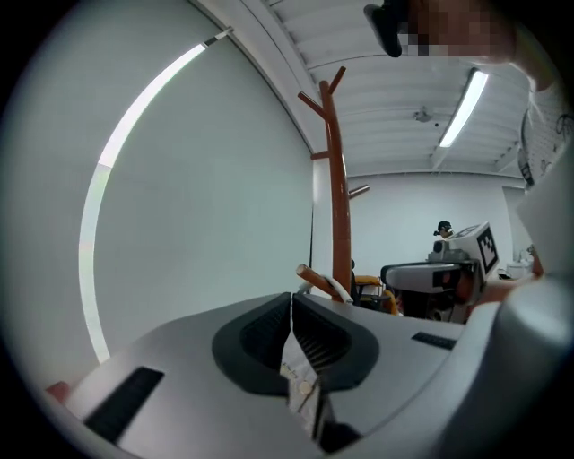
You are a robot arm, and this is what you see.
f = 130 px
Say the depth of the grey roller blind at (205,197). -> It's roughly 47.2 cm from the lens.
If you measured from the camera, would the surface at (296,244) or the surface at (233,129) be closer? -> The surface at (233,129) sits closer.
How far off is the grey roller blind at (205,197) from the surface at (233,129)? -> I get 40.8 cm.
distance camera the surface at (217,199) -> The camera is 52.4 cm from the surface at (217,199).
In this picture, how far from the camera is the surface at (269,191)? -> I'd say 88.8 cm.
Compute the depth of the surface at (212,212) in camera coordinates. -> Roughly 50.0 cm.
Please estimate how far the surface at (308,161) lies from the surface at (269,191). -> About 110.4 cm, straight-line.
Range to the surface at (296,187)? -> Around 131.5 cm.
